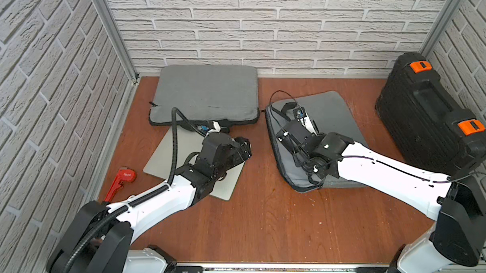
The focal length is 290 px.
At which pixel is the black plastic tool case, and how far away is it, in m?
(427, 127), 0.848 m
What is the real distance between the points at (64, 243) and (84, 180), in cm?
55.5
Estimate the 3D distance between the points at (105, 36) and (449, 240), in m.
1.138
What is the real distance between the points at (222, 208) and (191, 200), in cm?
29.6
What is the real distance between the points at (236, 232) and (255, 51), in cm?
67.9
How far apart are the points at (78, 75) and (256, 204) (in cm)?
67.3
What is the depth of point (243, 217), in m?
0.865
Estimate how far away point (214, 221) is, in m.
0.858
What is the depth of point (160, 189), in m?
0.546
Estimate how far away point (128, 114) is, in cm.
112.0
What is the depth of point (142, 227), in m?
0.487
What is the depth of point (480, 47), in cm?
88.4
